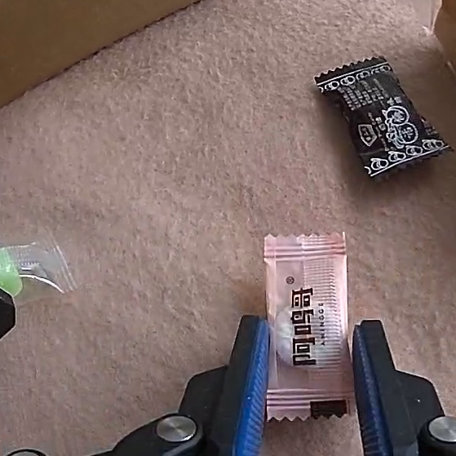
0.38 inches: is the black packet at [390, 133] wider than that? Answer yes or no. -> yes
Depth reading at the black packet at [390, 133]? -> 6.2 inches
